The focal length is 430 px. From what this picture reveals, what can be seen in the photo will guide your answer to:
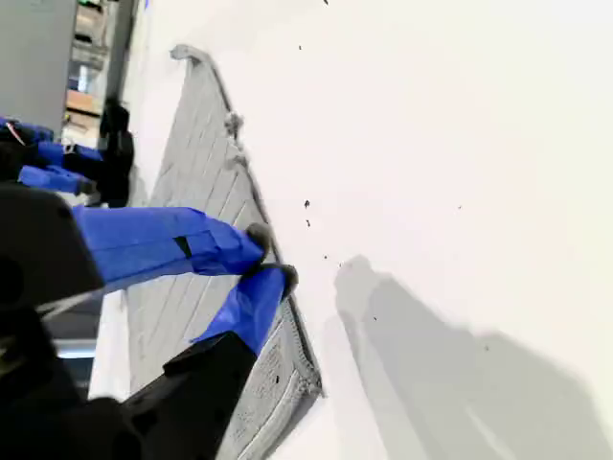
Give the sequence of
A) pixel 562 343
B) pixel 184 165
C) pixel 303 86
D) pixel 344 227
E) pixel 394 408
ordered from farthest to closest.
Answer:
pixel 184 165, pixel 303 86, pixel 344 227, pixel 394 408, pixel 562 343

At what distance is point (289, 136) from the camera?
0.674ft

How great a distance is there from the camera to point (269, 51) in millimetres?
236

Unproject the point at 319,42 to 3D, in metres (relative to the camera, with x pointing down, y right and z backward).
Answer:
(-0.082, 0.004, -0.191)

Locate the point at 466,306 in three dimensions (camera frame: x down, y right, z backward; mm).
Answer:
(20, 41, -113)

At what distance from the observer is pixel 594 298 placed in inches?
3.46

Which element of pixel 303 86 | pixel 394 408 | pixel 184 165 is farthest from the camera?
pixel 184 165

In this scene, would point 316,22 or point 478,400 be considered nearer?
point 478,400

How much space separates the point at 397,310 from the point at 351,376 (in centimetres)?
3.2

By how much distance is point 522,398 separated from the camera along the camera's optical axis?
98mm

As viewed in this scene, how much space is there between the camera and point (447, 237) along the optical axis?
0.121m

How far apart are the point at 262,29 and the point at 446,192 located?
17.5 cm

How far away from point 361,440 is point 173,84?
394mm

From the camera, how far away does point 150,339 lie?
0.386 m

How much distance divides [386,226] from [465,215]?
31 millimetres

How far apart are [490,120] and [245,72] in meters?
0.186

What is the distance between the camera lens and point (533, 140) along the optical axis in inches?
4.05

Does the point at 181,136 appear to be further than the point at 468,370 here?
Yes

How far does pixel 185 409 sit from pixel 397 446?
0.237 feet

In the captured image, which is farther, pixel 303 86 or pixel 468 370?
pixel 303 86

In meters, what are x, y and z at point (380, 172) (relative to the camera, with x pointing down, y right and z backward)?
(-0.019, 0.024, -0.147)

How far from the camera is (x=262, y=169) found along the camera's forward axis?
0.226 m

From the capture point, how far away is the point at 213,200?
28.5 centimetres
